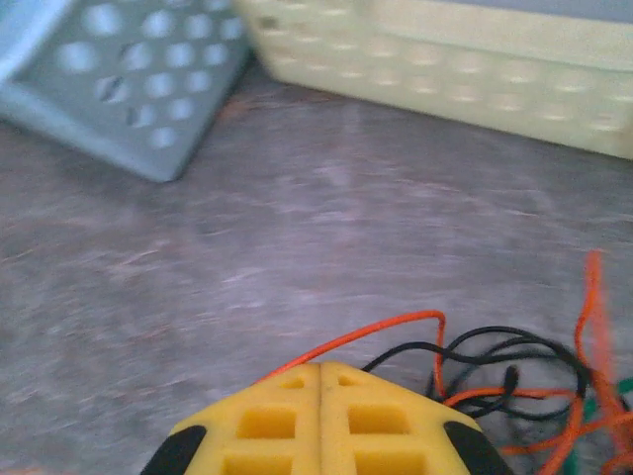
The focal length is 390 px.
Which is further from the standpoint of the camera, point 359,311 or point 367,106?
point 367,106

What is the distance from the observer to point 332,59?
0.482 ft

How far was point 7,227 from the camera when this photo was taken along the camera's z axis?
200 millimetres

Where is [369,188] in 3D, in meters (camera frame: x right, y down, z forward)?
(0.020, -0.019, 0.158)

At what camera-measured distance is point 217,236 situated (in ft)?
0.55

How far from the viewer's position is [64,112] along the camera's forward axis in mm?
122

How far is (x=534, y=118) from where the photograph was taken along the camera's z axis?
0.13m

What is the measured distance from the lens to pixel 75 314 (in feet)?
0.57

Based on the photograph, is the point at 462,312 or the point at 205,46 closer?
the point at 462,312

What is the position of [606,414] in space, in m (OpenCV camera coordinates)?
(0.086, 0.054, 0.115)

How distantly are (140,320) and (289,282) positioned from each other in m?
0.07

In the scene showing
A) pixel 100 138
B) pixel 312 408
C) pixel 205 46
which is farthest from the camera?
pixel 205 46

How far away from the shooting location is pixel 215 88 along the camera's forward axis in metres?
0.18

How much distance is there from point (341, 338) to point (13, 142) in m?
0.22

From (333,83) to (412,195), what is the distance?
58mm

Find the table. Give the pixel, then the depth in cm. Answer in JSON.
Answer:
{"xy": [199, 258], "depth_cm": 16.6}

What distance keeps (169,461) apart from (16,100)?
4.59 inches

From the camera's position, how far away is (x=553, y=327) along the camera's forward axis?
0.414 feet
